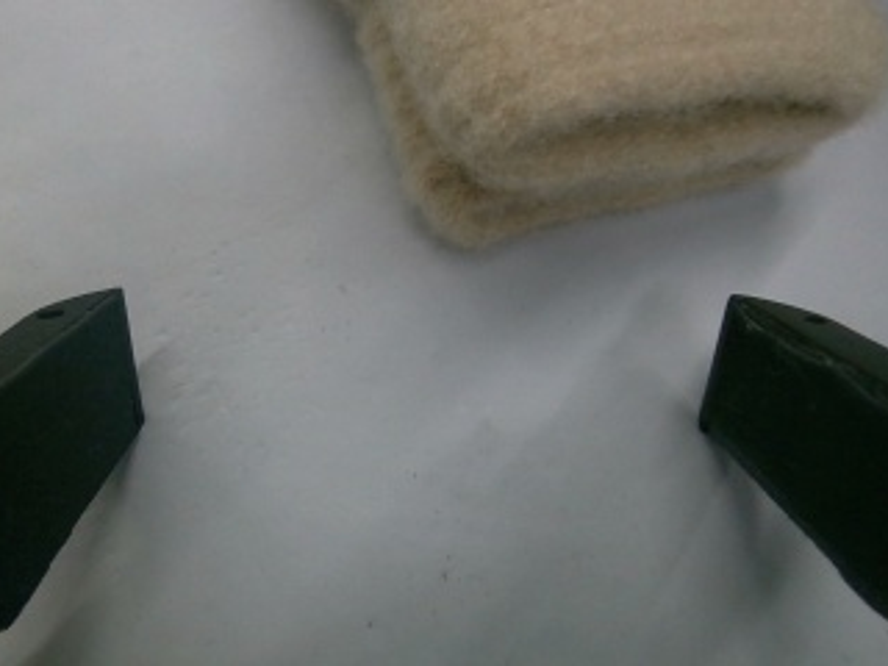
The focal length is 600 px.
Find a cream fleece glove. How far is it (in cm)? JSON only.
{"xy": [575, 106], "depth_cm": 7.9}
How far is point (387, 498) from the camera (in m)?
0.093
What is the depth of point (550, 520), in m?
0.092
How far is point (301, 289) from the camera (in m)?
0.107
